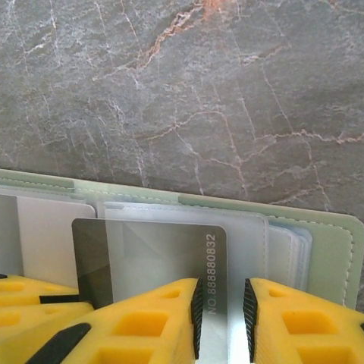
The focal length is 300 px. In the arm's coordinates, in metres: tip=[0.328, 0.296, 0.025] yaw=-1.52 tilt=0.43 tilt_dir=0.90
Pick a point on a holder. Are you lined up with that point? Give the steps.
Holder: at (334, 243)
Spot straight below the gripper: (224, 290)
Offset right in the picture ≈ 0.032 m
Offset up in the picture ≈ 0.018 m
Picture right, in the arm's axes = (cos(yaw), sin(yaw)) = (cos(-1.52), sin(-1.52)) = (0.051, -0.999)
Picture up, in the arm's axes = (-sin(yaw), cos(yaw)) = (0.999, 0.051)
Move = offset right * picture right + offset up * picture up = 0.032 * (0.051, -0.999) + 0.018 * (0.999, 0.051) = (0.020, -0.031) m
New position = tip + move = (0.328, 0.296) + (0.020, -0.031) = (0.348, 0.265) m
Distance to move = sqrt(0.020^2 + (-0.031)^2) = 0.037 m
Lined up (within 0.02 m)? 0.037 >= 0.02, so no
